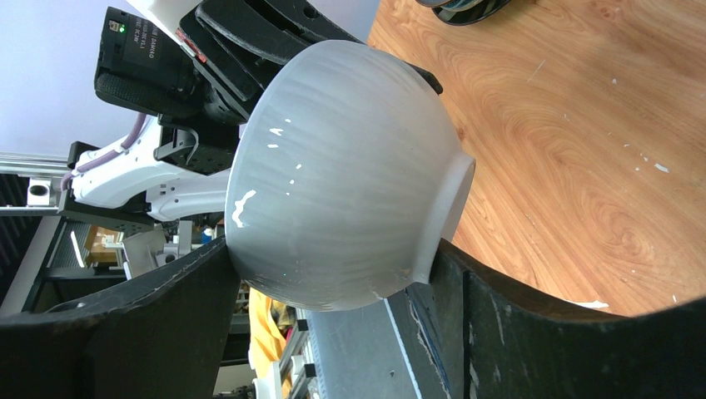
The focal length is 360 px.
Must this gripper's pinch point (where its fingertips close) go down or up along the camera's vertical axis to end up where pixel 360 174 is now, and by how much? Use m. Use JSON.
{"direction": "up", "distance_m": 0.025}

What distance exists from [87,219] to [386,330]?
16.87 inches

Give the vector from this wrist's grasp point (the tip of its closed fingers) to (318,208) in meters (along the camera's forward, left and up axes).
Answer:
(-0.038, 0.004, 0.015)

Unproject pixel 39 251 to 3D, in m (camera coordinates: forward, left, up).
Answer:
(4.033, 3.533, -0.618)

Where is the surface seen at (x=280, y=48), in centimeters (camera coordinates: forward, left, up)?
(18.2, 3.5, 7.6)

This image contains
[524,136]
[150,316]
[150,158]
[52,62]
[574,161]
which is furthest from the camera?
[52,62]

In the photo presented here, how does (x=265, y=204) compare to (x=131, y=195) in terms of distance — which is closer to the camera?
(x=265, y=204)

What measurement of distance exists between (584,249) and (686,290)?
0.062 m

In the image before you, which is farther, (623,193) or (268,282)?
(623,193)

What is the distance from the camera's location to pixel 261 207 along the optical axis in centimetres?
11.3

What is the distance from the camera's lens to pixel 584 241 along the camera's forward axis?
0.263m

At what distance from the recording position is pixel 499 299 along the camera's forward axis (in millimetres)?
78

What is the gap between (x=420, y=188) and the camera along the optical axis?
0.390 feet

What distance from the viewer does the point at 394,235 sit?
4.70 inches

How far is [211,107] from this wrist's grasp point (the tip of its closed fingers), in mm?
196

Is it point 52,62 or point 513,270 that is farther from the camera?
point 52,62

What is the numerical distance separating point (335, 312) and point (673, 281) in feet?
1.927

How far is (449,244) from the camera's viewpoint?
127 mm

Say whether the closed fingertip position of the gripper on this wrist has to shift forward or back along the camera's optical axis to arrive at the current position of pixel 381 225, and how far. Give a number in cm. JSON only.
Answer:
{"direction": "back", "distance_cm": 3.3}

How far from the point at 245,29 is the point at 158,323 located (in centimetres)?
15.1

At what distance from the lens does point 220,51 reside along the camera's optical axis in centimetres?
18.7

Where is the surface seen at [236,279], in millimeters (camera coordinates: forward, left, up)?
(131, 41, -30)

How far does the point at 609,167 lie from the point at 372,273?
0.723ft

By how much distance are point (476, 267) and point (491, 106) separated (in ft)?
0.972

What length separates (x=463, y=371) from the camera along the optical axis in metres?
0.093

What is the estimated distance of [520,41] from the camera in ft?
1.075

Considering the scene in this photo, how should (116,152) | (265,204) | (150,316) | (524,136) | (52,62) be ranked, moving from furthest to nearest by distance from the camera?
(52,62)
(116,152)
(524,136)
(265,204)
(150,316)
